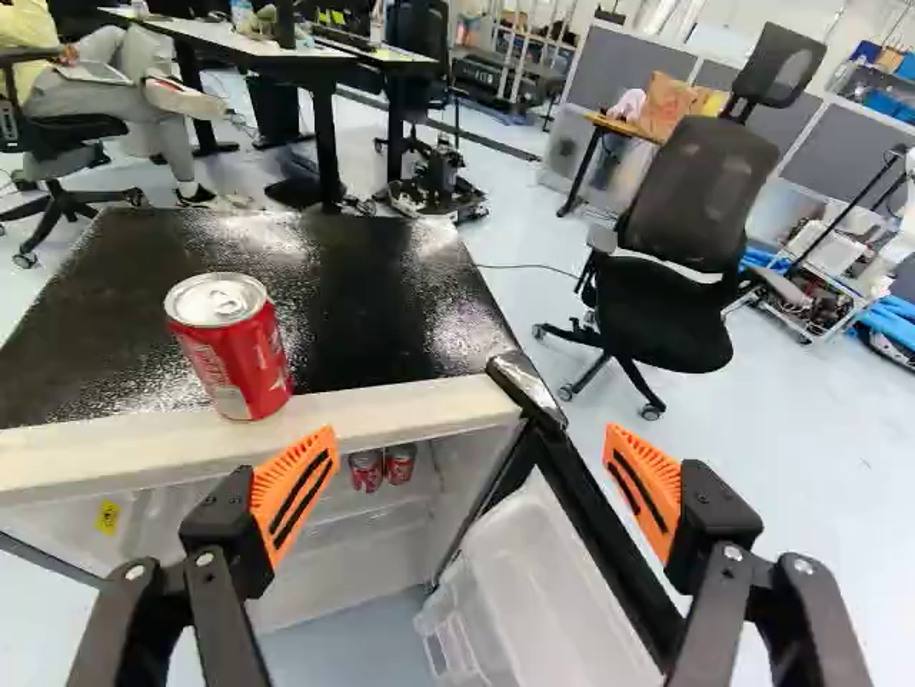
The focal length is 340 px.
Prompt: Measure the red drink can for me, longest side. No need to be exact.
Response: ~11 centimeters.

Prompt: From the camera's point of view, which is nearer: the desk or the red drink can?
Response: The red drink can.

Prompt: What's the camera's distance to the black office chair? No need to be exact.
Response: ~117 centimeters.

